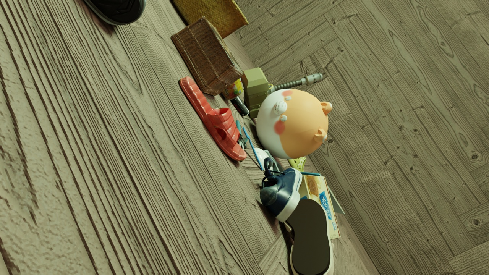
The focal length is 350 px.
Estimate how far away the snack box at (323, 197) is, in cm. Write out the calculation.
Edge pixels: (313, 175), (331, 239)
Real size across the view ≈ 20.9 cm
Size in pixels = √((331 - 313)² + (239 - 175)²) = 66 px
Depth = focal length · real size / size in pixels = 350 · 20.9 / 66 = 110.8 cm
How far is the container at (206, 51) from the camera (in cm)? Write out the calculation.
Edge pixels: (186, 26), (225, 89)
Real size across the view ≈ 21.1 cm
Size in pixels = √((225 - 186)² + (89 - 26)²) = 74 px
Depth = focal length · real size / size in pixels = 350 · 21.1 / 74 = 99.8 cm
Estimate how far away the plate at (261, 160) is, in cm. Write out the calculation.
Edge pixels: (256, 147), (264, 170)
Real size across the view ≈ 8.1 cm
Size in pixels = √((264 - 256)² + (170 - 147)²) = 24 px
Depth = focal length · real size / size in pixels = 350 · 8.1 / 24 = 118.1 cm
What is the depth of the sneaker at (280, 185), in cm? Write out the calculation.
Edge pixels: (289, 168), (282, 222)
Real size across the view ≈ 15.0 cm
Size in pixels = √((289 - 282)² + (222 - 168)²) = 54 px
Depth = focal length · real size / size in pixels = 350 · 15.0 / 54 = 97.2 cm
